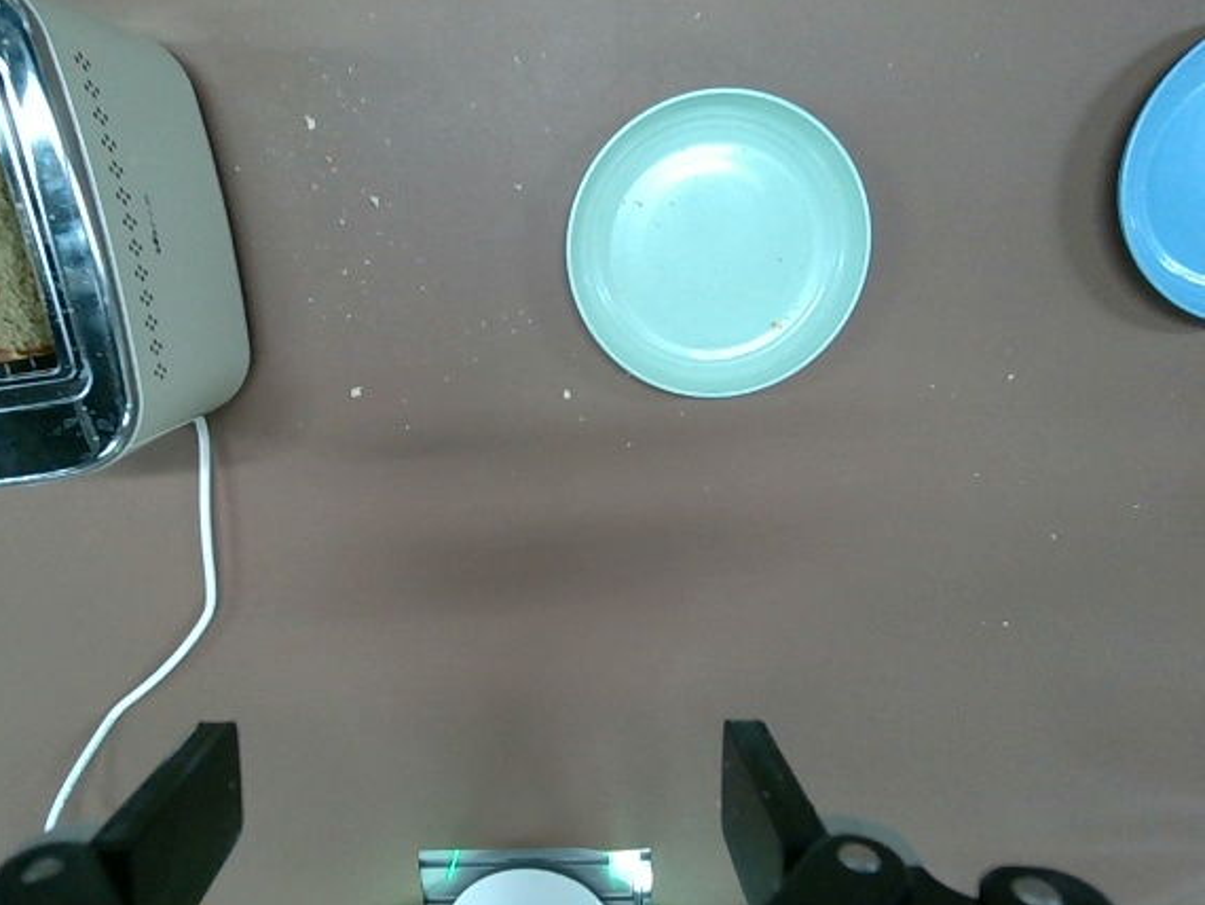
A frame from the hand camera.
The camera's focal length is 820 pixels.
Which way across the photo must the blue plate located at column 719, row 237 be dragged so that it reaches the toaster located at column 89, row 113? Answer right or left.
Left.

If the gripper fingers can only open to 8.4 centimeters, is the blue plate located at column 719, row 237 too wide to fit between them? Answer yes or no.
Yes.

